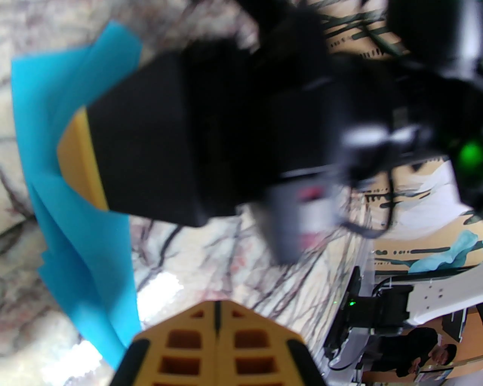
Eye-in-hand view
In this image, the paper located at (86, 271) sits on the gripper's left.
